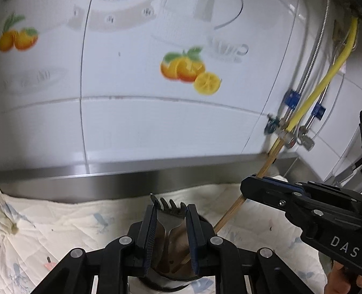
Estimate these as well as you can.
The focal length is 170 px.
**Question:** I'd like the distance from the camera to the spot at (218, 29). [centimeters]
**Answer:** Looks like 18.6 centimeters.

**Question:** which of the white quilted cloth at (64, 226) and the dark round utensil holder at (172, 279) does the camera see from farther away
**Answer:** the white quilted cloth

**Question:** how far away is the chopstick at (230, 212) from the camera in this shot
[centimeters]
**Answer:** Estimated at 14.2 centimeters.

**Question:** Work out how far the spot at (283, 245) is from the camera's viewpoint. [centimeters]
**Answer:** The spot at (283, 245) sits about 31.0 centimeters away.

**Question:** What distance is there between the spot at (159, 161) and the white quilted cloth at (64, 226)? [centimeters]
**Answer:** About 22.5 centimeters, straight-line.

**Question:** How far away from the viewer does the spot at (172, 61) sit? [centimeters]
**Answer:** I'd estimate 19.7 centimeters.

